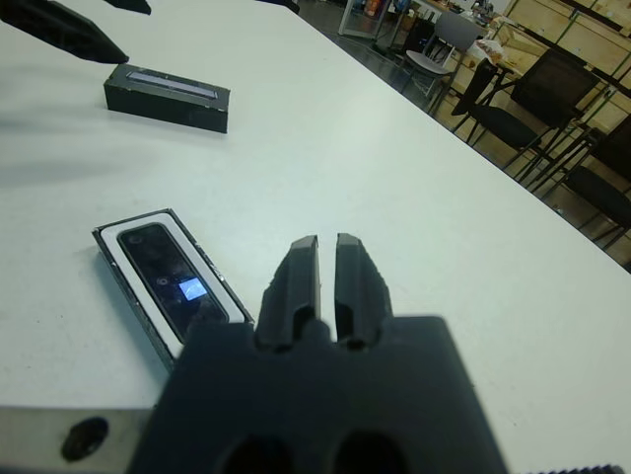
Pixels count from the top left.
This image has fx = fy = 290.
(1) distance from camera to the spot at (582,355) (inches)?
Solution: Roughly 11.4 in from the viewpoint.
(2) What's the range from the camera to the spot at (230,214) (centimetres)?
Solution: 25.4 cm from the camera.
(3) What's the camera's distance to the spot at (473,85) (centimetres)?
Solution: About 213.8 cm.
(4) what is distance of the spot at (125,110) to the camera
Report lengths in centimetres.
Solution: The camera is 29.2 cm from the spot at (125,110).
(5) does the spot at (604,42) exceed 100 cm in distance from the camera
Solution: Yes
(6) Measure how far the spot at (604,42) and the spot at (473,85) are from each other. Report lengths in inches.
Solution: Estimated: 38.8 in.
